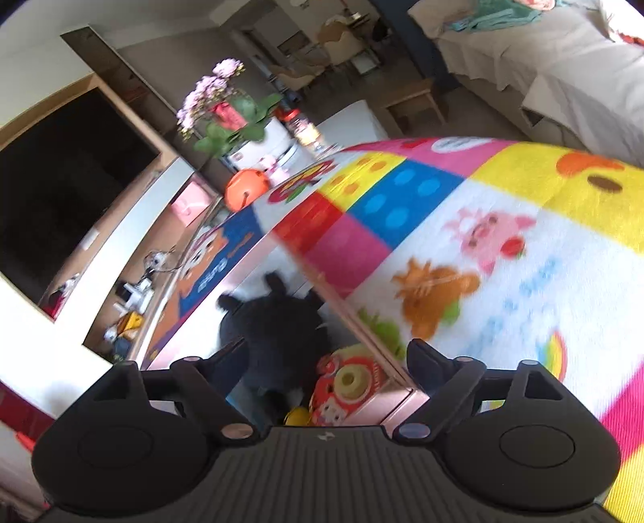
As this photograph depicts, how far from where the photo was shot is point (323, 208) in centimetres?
36.2

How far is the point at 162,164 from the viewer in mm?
2181

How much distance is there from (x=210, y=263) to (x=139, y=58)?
3.575m

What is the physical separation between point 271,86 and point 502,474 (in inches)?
200.74

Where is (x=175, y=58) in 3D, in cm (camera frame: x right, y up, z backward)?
(-192.8, 272.2, -274.4)

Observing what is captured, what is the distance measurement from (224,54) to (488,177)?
5093 mm

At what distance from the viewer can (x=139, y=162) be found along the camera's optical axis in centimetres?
195.2

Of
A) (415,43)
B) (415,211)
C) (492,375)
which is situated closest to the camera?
(492,375)

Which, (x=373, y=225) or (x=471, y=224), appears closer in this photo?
(x=471, y=224)

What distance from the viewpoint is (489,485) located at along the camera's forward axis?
37mm

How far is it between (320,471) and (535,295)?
0.157 m

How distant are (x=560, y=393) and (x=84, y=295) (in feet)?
6.361

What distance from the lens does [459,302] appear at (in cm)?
17.8

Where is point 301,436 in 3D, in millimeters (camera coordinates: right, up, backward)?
(-5, -34, -56)

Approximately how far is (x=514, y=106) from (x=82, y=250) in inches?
94.37

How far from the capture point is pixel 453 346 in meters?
0.164

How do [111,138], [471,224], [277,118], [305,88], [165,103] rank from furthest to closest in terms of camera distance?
[305,88] → [165,103] → [111,138] → [277,118] → [471,224]

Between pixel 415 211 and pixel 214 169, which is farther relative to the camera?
pixel 214 169

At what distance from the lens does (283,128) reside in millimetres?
1115

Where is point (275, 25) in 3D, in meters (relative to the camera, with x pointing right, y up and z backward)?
(-0.892, 4.347, -3.929)

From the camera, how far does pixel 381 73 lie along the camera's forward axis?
2940 millimetres

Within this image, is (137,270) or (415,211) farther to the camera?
(137,270)

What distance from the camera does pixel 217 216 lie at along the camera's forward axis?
2.321 meters
